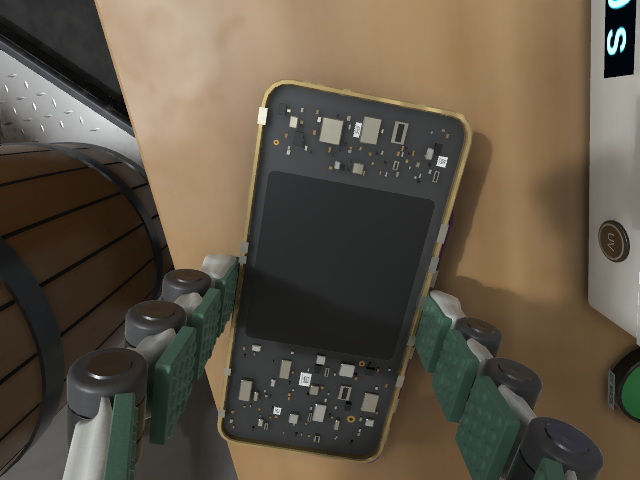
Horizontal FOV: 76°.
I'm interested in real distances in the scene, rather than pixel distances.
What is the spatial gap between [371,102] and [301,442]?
0.143 metres

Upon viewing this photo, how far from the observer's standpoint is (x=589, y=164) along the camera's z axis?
183mm

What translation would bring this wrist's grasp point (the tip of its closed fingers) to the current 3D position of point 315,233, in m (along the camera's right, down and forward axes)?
(-0.005, -0.030, 0.004)

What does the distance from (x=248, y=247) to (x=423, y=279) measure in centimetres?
6.7

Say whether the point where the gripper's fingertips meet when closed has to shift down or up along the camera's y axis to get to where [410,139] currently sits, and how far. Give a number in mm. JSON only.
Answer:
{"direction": "up", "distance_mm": 62}

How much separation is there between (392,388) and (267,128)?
11.5cm

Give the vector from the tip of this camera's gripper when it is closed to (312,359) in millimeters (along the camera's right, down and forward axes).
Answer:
(-6, 21, 20)

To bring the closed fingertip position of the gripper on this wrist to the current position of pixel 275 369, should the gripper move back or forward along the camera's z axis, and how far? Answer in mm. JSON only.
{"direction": "forward", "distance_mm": 21}

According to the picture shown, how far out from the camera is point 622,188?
0.160 meters

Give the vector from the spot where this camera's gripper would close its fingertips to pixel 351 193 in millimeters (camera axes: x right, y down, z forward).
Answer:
(8, -45, -1)

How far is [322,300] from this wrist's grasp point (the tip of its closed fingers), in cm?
1.3

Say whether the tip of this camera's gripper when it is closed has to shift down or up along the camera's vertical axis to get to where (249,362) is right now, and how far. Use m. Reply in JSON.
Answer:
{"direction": "down", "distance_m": 0.022}

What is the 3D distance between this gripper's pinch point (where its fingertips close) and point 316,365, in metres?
0.030

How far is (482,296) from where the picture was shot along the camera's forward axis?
0.664ft

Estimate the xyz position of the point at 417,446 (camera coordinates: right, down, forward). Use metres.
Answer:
(0.055, 0.115, 0.229)

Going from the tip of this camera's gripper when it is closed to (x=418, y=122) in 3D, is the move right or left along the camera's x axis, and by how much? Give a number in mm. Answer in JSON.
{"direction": "right", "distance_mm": 30}

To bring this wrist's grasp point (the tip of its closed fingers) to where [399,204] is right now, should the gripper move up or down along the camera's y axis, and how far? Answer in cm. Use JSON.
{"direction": "up", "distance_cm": 4.1}

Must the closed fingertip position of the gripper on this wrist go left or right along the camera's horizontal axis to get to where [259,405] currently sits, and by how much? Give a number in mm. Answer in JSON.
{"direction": "left", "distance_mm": 29}

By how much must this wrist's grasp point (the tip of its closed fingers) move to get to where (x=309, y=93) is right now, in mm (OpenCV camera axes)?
(-7, -77, -11)

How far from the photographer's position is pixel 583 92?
175 mm
